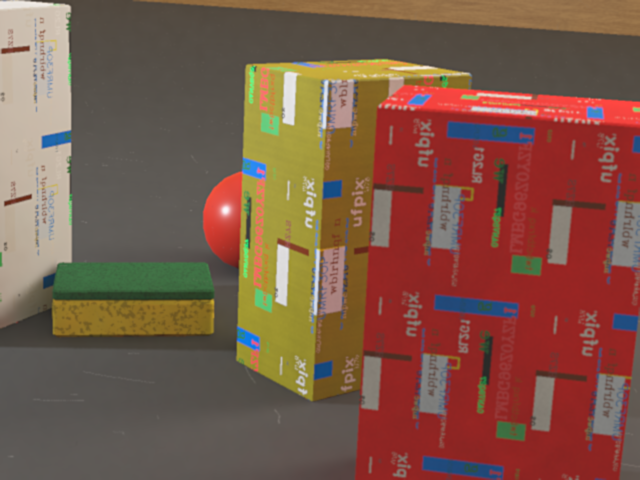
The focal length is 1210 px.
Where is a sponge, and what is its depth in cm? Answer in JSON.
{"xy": [132, 299], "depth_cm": 65.4}
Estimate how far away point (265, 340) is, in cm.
60.7
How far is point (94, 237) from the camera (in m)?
0.861
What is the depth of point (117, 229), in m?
0.886
